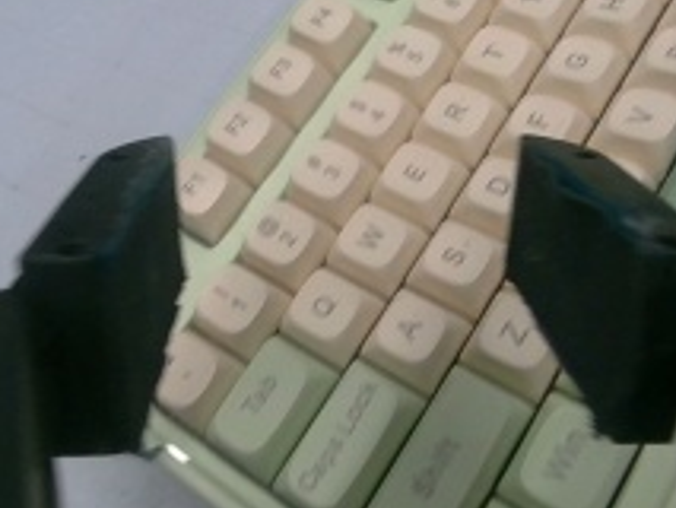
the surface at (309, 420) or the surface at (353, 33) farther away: surface at (353, 33)
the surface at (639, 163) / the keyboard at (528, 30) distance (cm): 5
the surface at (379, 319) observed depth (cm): 15
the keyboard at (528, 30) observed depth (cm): 17
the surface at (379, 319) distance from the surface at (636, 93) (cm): 8
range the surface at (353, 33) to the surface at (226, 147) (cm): 5
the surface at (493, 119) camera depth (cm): 16
